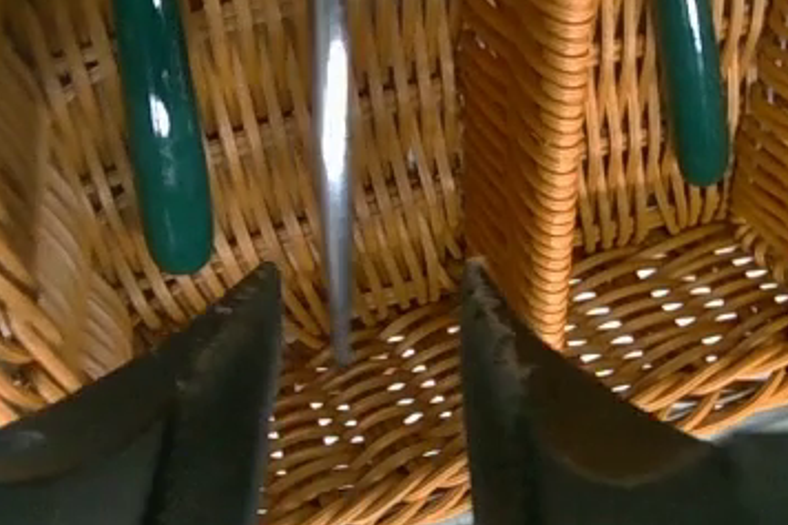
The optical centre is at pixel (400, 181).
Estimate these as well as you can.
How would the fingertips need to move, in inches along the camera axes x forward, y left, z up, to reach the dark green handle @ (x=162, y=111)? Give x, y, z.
(0.6, 1.5, 1.2)
